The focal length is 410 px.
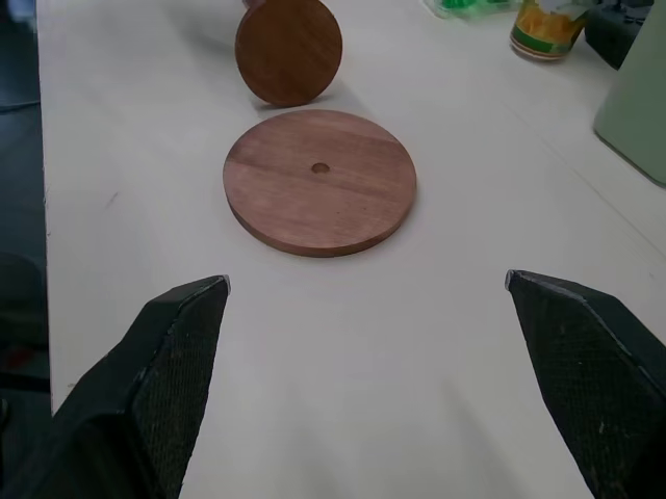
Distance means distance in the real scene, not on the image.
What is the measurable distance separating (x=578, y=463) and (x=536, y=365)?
0.021 meters

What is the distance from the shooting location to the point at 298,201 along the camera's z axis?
283 mm

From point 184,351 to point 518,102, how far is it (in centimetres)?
41.4

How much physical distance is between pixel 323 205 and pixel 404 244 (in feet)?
0.202

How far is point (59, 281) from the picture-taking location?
9.81 inches

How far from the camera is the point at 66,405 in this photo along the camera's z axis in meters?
0.057

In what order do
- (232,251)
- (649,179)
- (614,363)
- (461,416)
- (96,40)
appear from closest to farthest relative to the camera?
1. (614,363)
2. (461,416)
3. (232,251)
4. (649,179)
5. (96,40)

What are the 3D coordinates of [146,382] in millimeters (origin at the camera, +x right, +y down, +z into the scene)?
(-27, 19, 60)

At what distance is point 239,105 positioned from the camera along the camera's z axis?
0.360 metres

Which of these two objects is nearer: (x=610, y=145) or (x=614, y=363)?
(x=614, y=363)

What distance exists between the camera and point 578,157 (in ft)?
1.143

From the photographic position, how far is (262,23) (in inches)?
12.08

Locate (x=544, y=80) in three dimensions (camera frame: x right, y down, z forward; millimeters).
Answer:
(223, -174, 418)

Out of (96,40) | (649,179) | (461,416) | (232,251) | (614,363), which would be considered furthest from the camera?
(96,40)

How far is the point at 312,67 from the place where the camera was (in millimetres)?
343

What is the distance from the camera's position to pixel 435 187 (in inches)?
12.34

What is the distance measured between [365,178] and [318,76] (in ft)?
0.374

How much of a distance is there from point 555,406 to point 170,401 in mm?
72

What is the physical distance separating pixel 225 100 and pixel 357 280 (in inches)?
8.36

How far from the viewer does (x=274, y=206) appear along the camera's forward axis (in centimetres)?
28.0

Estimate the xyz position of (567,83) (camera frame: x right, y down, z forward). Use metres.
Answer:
(0.245, -0.170, 0.417)

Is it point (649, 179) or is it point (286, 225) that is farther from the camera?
point (649, 179)
